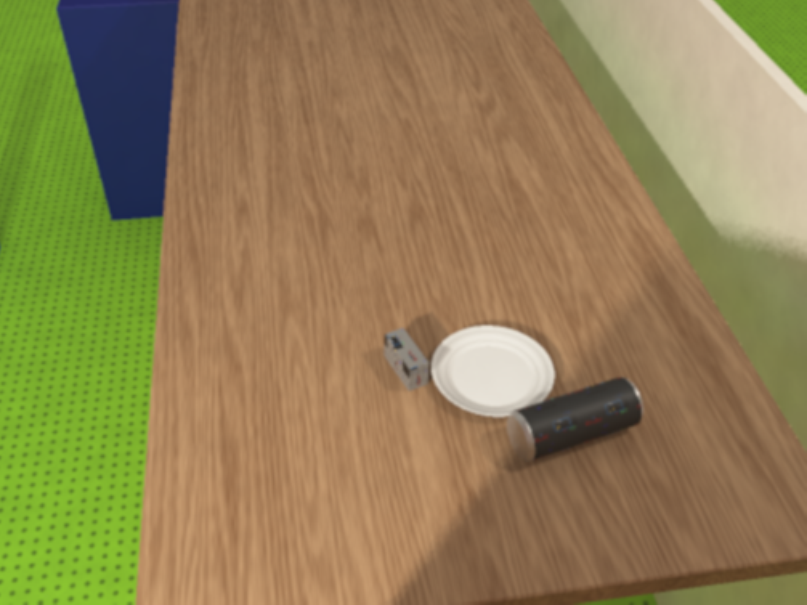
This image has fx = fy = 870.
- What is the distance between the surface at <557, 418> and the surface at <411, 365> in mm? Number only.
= 166
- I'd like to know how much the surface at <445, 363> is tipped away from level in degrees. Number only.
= 25
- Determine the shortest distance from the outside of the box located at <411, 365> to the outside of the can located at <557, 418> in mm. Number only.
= 105
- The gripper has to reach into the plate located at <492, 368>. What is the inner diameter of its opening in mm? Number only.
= 130
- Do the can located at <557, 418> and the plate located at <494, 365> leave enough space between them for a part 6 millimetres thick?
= yes
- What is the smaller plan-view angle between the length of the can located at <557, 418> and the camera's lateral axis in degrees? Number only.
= 22
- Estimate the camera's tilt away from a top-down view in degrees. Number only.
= 47
